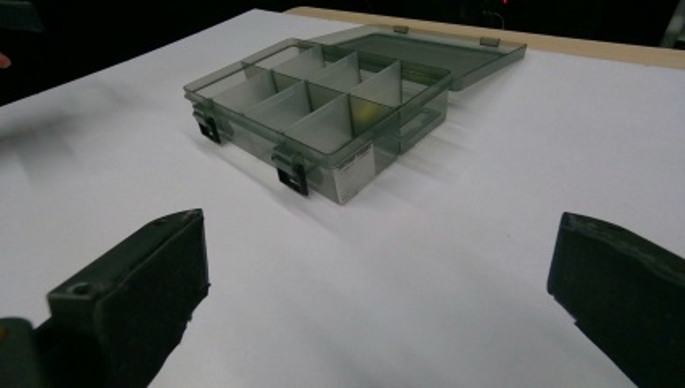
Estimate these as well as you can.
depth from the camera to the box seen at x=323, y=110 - 249 mm
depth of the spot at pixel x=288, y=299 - 185 mm
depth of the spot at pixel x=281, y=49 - 372 mm
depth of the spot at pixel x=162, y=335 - 66 mm
